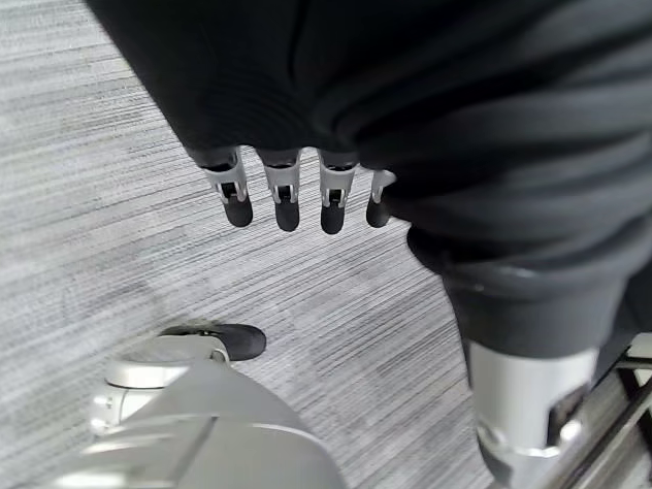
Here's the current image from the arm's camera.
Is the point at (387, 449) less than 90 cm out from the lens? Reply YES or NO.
YES
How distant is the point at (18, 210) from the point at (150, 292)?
about 237 mm
